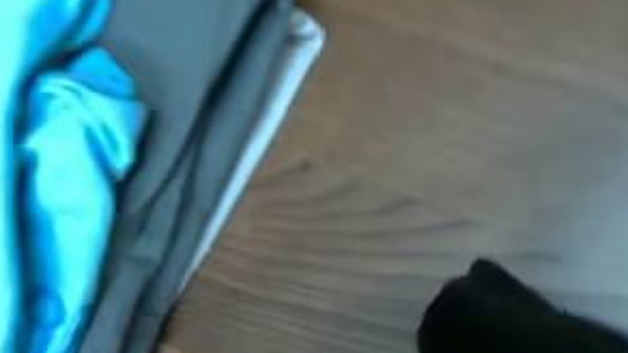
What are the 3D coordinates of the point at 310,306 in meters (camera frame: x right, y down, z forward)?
(0.000, 0.070, 0.390)

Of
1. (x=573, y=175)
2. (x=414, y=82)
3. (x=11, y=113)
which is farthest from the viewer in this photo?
(x=414, y=82)

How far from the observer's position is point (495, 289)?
1.181 feet

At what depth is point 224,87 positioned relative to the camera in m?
0.363

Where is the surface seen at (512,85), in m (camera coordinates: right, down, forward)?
(0.110, -0.051, 0.375)

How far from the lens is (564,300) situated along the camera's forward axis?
1.151 ft

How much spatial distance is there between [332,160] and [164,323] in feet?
0.421

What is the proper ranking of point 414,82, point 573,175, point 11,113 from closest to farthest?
point 11,113 → point 573,175 → point 414,82

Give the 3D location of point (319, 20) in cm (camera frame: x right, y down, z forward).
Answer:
(0.4, -9.1, 41.4)

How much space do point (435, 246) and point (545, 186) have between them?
0.068 meters

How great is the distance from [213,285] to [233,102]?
10.5 centimetres

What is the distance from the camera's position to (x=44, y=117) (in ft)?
1.080

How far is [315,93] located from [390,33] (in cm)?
5.5

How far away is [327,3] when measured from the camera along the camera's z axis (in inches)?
16.31

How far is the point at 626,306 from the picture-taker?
0.341 meters

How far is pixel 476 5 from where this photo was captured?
38.8 cm

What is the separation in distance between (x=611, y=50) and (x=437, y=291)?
0.164m

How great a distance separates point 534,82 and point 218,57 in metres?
0.167

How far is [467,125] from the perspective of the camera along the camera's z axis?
380 millimetres

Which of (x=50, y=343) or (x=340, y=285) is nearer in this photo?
(x=50, y=343)

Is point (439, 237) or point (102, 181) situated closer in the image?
point (102, 181)

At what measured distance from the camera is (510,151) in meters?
0.371

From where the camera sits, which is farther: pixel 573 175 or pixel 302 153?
pixel 302 153
